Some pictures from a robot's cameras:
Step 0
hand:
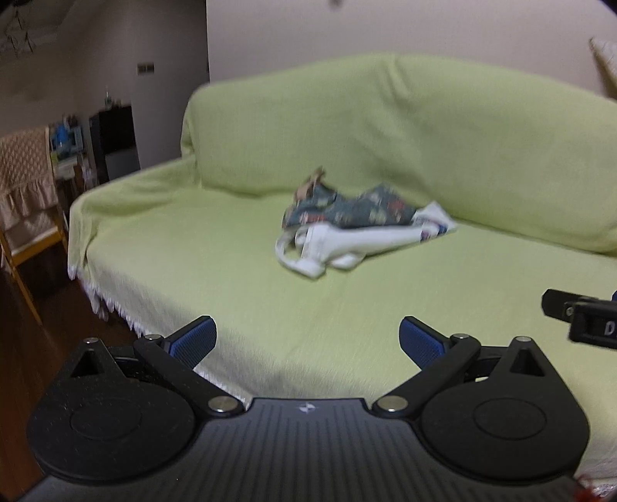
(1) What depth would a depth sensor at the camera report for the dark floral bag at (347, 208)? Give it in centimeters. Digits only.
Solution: 58.8
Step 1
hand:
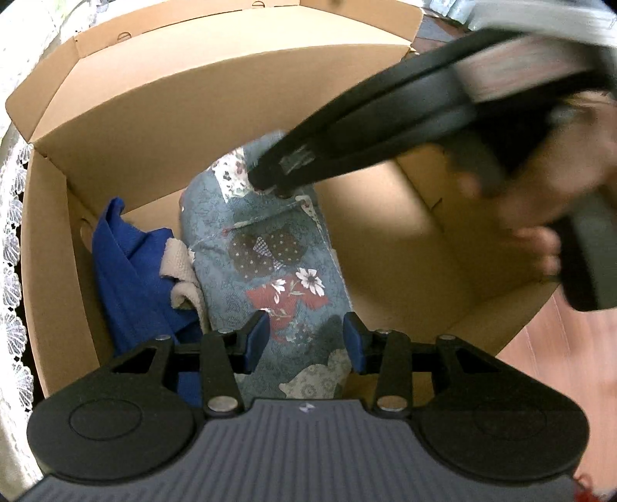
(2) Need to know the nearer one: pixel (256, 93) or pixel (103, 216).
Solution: pixel (103, 216)
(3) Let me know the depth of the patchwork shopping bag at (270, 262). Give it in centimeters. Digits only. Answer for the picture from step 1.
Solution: 16.7
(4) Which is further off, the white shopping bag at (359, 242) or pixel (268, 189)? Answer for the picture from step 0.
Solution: pixel (268, 189)
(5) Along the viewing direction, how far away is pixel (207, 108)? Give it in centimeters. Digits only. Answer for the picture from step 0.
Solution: 103.7
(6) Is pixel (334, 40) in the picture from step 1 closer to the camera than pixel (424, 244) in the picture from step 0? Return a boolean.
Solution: true
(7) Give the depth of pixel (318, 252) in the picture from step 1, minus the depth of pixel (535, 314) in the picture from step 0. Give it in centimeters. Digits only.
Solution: -16.0
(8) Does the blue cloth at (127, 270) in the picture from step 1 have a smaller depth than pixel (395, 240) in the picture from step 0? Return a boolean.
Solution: true
